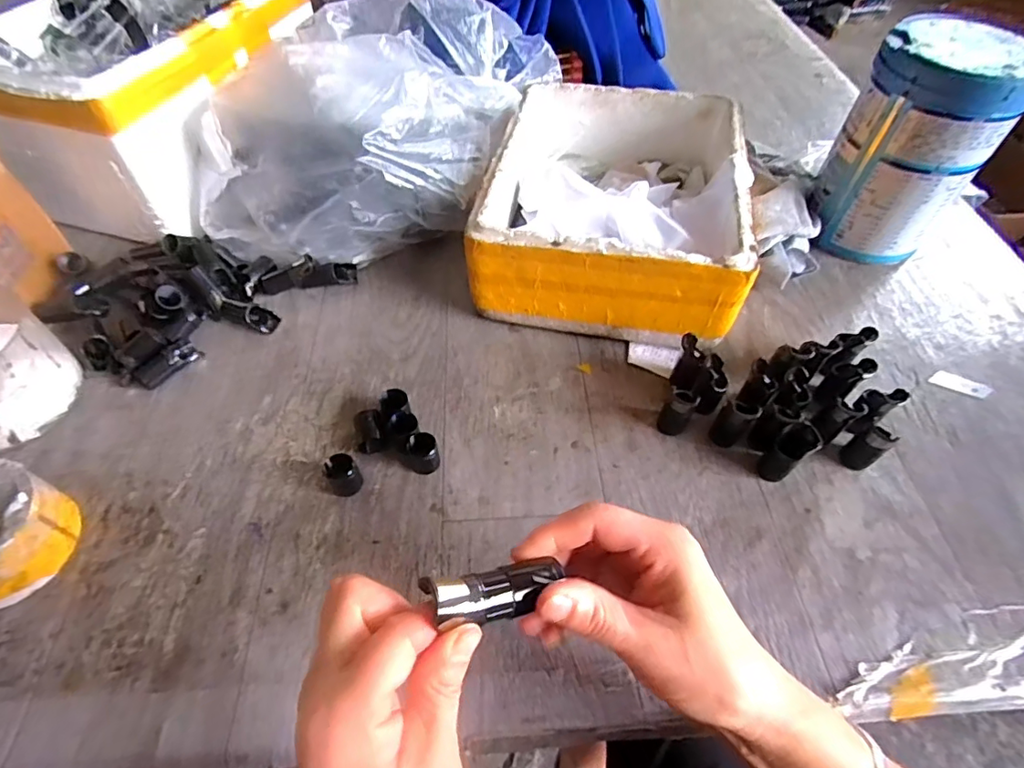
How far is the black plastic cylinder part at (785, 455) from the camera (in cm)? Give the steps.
Edges: (758, 476), (815, 427)
Real size ≈ 5.6 cm
Size in pixels = √((815 - 758)² + (476 - 427)²) = 75 px
Focal length ≈ 520 px
Distance = focal length × real size / size in pixels = 520 × 5.6 / 75 = 38.8 cm
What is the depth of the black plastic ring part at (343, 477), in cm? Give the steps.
Edges: (342, 452), (342, 497)
Real size ≈ 3.3 cm
Size in pixels = 497 - 452 = 45 px
Distance = focal length × real size / size in pixels = 520 × 3.3 / 45 = 38.1 cm
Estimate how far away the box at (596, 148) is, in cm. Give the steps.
Edges: (463, 236), (755, 238)
Real size ≈ 29.4 cm
Size in pixels = √((755 - 463)² + (238 - 236)²) = 292 px
Distance = focal length × real size / size in pixels = 520 × 29.4 / 292 = 52.4 cm
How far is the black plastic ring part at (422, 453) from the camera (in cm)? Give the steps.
Edges: (422, 431), (422, 475)
Real size ≈ 3.4 cm
Size in pixels = 475 - 431 = 44 px
Distance = focal length × real size / size in pixels = 520 × 3.4 / 44 = 40.2 cm
